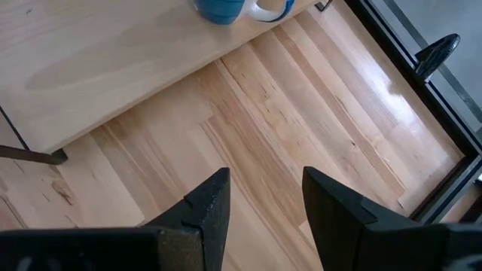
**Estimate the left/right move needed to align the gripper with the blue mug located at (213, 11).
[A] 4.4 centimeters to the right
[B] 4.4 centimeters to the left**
[B]

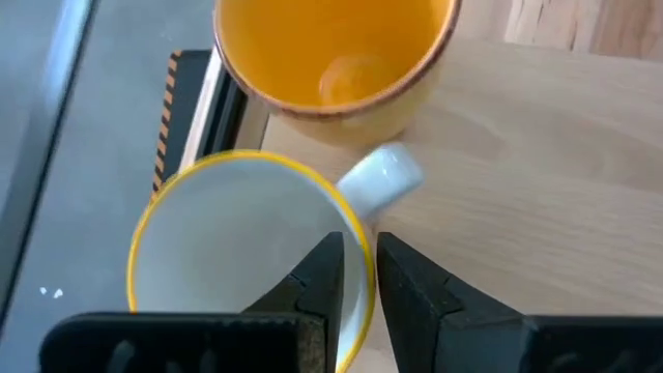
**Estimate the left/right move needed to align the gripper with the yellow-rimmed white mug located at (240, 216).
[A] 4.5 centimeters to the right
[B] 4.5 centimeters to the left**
[B]

